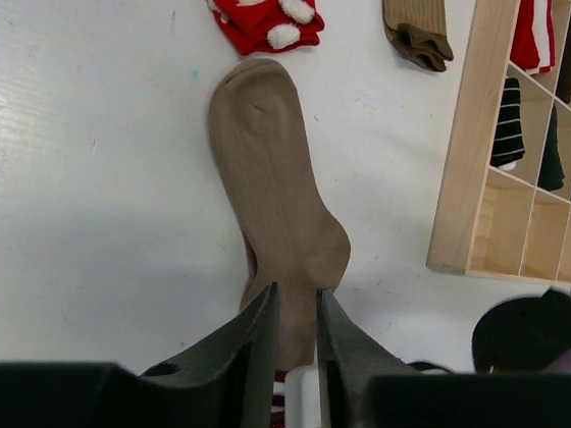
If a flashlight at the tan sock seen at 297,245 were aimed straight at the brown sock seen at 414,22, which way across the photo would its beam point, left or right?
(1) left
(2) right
2

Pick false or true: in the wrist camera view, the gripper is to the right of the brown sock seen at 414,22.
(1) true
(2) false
2

